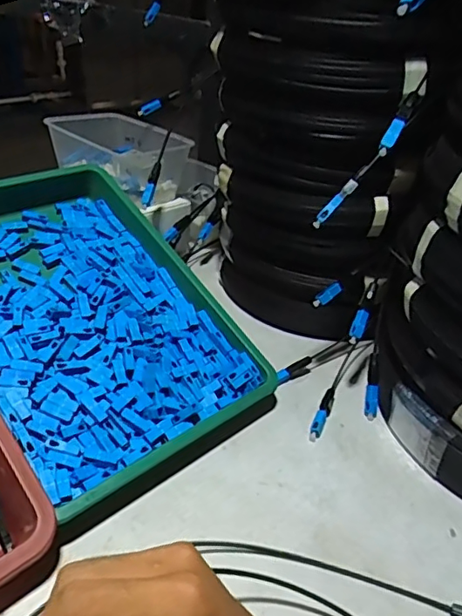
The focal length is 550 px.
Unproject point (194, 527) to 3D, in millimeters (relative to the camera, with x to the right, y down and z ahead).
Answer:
(-26, 157, 394)

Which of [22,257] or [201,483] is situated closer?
[201,483]

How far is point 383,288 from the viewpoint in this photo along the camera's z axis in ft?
1.71

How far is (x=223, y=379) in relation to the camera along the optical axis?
48.7 cm

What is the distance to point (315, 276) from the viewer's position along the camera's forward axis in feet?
1.88

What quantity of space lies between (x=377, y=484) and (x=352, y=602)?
0.11 m

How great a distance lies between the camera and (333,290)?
0.51 meters

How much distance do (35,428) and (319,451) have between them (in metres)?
0.23

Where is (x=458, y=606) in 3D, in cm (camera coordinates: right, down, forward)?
(14.3, 18.7, 34.9)

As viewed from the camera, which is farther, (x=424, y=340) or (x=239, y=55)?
(x=239, y=55)

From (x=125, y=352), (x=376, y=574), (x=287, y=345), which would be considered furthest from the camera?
(x=287, y=345)

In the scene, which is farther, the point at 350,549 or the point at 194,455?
the point at 194,455

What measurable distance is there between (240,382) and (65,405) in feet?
0.49

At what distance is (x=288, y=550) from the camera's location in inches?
15.12

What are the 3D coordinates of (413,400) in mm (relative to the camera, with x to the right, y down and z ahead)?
(150, 76, 455)

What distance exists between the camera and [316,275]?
1.882ft

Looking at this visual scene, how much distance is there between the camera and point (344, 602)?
35.2 centimetres

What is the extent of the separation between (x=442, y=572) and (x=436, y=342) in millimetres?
158

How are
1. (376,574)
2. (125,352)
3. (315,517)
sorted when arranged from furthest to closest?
1. (125,352)
2. (315,517)
3. (376,574)

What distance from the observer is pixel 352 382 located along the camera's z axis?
1.813 feet

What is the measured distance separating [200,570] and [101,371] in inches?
9.87

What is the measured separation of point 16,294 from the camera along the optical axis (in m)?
0.48

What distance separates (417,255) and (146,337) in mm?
240
